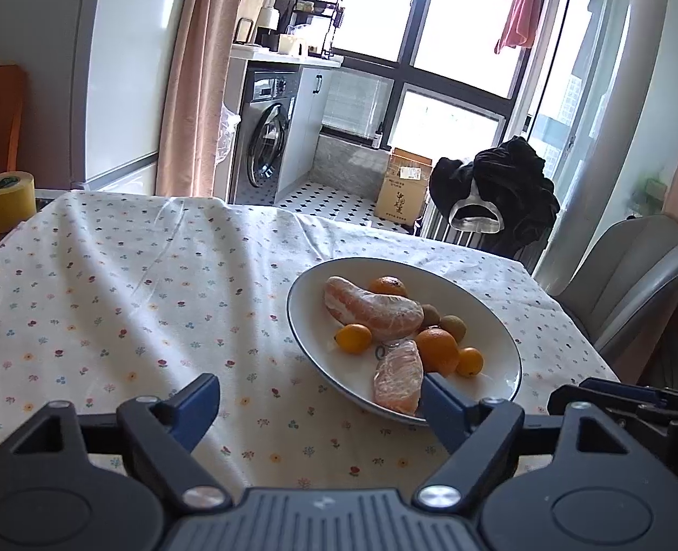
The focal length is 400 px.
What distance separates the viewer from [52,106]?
28.85 inches

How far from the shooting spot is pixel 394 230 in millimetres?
2483

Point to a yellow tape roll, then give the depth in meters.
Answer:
[6,201], 0.338 meters

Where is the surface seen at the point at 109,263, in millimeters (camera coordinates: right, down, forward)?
(-223, -12, 347)

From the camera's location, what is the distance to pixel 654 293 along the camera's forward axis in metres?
0.755

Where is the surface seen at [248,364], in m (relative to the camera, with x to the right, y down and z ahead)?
(-0.067, 0.066, 0.291)

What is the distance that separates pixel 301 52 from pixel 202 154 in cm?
106.2

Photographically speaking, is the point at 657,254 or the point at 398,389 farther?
the point at 657,254

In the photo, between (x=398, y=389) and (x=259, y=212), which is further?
(x=259, y=212)

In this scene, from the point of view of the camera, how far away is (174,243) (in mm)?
416

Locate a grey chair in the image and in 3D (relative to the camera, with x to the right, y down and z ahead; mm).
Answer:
(635, 275), at (888, -5, 964)

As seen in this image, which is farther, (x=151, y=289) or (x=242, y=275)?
(x=242, y=275)

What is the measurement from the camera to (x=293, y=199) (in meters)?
2.516

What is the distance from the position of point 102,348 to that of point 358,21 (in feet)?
9.576

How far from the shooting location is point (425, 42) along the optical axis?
2.399 metres

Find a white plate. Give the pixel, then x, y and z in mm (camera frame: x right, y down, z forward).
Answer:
[499,345], at (149, 64, 346)

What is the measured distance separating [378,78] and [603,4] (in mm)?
1747

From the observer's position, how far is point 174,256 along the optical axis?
39.4 cm

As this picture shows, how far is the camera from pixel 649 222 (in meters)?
0.997

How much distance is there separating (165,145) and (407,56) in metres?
2.042

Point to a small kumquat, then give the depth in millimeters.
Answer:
[354, 338], 320 millimeters
